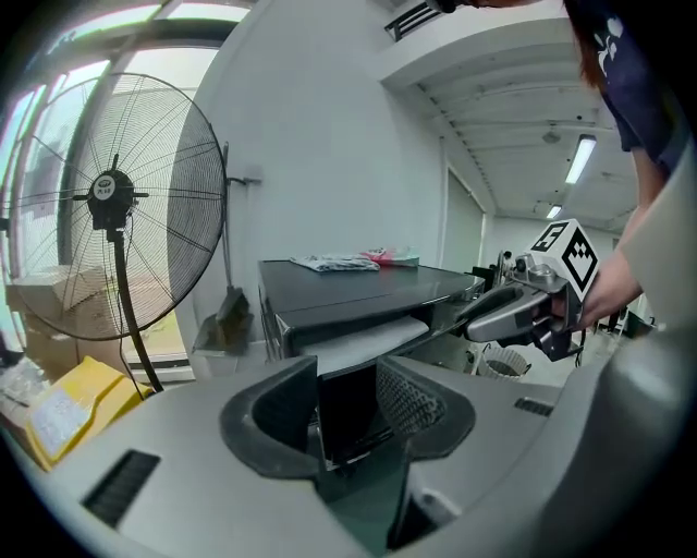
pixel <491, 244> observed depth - 154.8 in.
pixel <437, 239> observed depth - 69.9 in.
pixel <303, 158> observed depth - 29.6 in.
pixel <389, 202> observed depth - 46.7 in.
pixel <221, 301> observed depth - 24.2 in.
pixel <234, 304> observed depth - 21.7 in.
